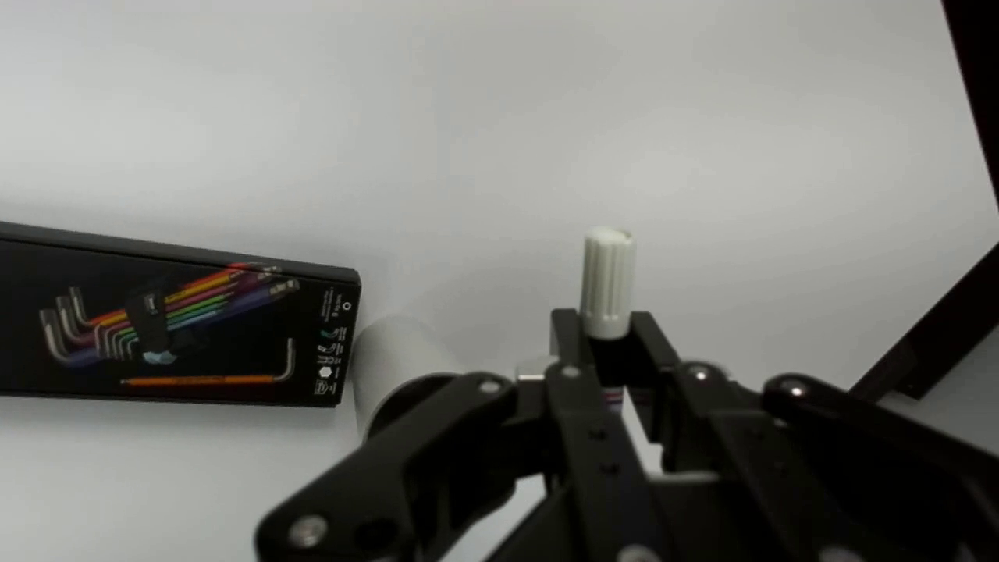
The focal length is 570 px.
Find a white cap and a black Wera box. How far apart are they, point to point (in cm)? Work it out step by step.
White cap: pixel (609, 260), depth ≈ 16.1 cm
Black Wera box: pixel (143, 321), depth ≈ 35.2 cm
Difference in the image plane ≈ 25.2 cm
Depth difference = 35.2 - 16.1 = 19.1 cm
Total distance = sqrt(difference in the image plane^2 + depth difference^2) = sqrt(25.2^2 + 19.1^2) = 31.6 cm
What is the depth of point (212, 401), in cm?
38.1
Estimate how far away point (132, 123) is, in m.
0.350
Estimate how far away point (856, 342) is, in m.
0.648
